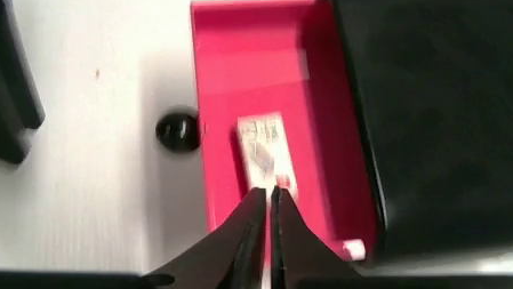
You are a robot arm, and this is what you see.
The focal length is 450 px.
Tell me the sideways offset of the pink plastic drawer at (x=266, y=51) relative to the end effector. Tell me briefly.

Approximately 0.011 m left.

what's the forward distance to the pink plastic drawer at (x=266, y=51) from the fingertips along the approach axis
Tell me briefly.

Looks like 0.185 m.

